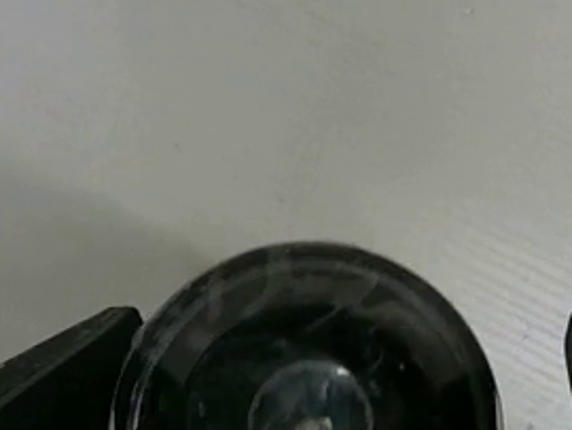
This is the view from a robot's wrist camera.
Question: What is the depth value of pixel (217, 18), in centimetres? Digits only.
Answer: 27.7

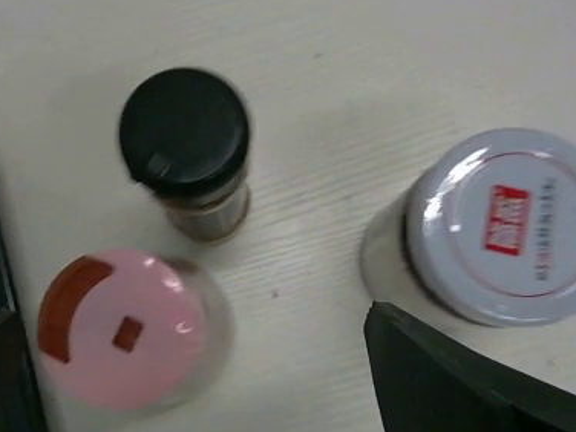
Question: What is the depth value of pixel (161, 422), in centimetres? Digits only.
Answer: 26.3

